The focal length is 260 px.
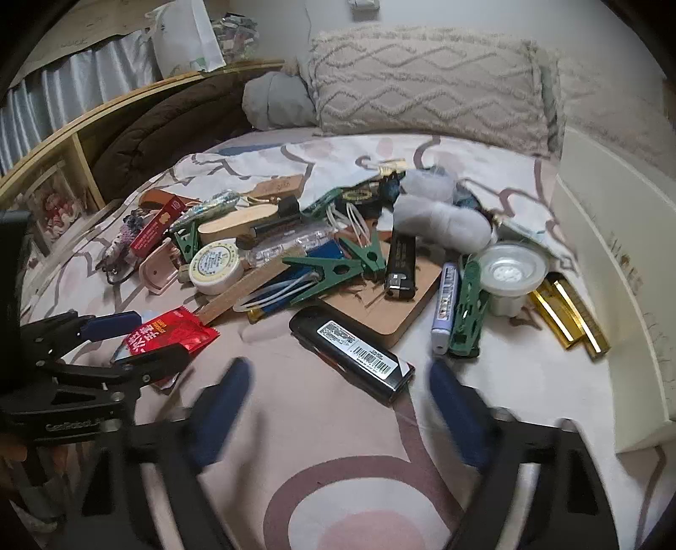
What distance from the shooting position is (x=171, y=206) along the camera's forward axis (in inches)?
9.79

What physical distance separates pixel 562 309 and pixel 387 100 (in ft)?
2.114

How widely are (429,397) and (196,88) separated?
3.113 feet

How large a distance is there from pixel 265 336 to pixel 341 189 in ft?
0.574

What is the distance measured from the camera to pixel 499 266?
0.144 meters

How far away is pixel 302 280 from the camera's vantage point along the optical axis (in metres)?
0.169

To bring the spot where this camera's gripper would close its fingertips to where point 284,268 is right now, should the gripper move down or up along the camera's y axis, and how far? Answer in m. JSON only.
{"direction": "up", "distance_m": 0.053}

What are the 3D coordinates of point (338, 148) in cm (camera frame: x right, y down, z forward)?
(-0.3, -23.3, 38.2)

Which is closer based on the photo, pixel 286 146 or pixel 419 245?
pixel 419 245

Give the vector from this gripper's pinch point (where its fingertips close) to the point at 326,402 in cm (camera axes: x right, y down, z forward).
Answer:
(-0.9, 2.2, 0.1)

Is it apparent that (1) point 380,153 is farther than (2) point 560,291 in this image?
Yes

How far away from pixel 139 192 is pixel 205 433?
1.820 feet

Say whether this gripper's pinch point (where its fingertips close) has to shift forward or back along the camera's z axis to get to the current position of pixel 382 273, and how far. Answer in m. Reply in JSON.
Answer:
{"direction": "forward", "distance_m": 0.039}

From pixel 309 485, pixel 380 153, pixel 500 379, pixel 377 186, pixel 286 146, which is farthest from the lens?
pixel 286 146

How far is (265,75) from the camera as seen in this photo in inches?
25.47

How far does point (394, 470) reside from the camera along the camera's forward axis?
99 millimetres

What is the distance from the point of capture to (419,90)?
0.496 m

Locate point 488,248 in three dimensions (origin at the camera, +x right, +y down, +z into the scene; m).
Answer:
(0.100, -0.028, 0.155)

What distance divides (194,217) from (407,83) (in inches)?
24.07

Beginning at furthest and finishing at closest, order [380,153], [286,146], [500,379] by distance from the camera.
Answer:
[286,146] > [380,153] > [500,379]

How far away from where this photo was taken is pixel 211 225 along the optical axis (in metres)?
0.245

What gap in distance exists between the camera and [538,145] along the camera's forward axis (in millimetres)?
457

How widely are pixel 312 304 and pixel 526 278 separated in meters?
0.144

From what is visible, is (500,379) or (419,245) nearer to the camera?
(500,379)

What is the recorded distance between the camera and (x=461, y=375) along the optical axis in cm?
12.9

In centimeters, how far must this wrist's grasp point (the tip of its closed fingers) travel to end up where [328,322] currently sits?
3.5

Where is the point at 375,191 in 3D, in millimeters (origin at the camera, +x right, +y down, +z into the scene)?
(37, -104, 258)
